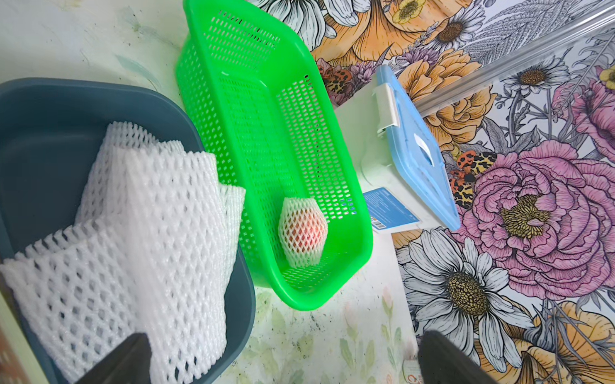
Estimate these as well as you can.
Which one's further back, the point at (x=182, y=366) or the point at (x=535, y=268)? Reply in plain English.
Between the point at (x=182, y=366) and the point at (x=535, y=268), the more distant from the lens is the point at (x=535, y=268).
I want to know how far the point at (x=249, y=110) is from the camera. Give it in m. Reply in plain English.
Looking through the camera, the point at (x=249, y=110) is about 0.465m away.
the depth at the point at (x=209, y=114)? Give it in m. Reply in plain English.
From where the picture was taken, the point at (x=209, y=114) is about 0.311m away.
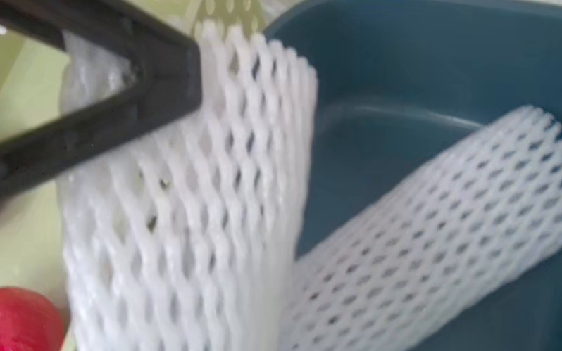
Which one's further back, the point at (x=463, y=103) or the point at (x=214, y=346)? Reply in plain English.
Between the point at (x=463, y=103) and the point at (x=214, y=346), the more distant from the lens is the point at (x=463, y=103).
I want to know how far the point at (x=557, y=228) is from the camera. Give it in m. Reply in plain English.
Looking through the camera, the point at (x=557, y=228) is about 0.194m away.
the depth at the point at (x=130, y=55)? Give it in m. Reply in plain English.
From where the picture was taken, the point at (x=130, y=55) is about 0.105m away.
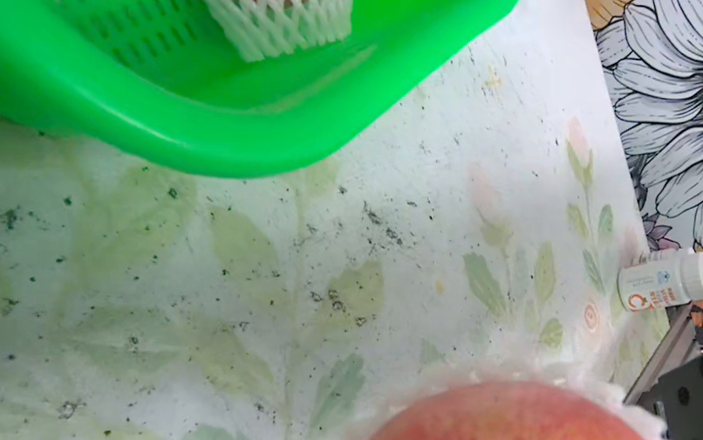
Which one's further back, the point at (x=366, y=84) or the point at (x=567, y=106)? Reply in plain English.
Between the point at (x=366, y=84) and the point at (x=567, y=106), the more distant from the lens is the point at (x=567, y=106).
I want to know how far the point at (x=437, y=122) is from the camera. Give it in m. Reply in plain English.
Looking through the camera, the point at (x=437, y=122) is about 0.380m away.
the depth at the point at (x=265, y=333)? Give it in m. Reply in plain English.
From where the picture was taken, the point at (x=265, y=333) is about 0.265m away.
